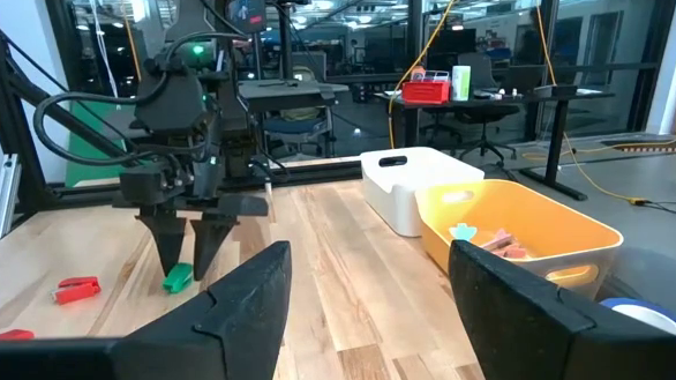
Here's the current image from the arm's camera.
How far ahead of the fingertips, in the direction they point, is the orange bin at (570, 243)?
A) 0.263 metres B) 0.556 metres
A) 0.263 metres
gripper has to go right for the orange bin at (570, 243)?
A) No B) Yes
B) Yes
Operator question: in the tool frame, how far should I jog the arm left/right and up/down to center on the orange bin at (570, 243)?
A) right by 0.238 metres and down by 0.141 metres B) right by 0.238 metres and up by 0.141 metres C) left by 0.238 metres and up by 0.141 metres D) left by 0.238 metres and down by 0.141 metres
A) right by 0.238 metres and down by 0.141 metres
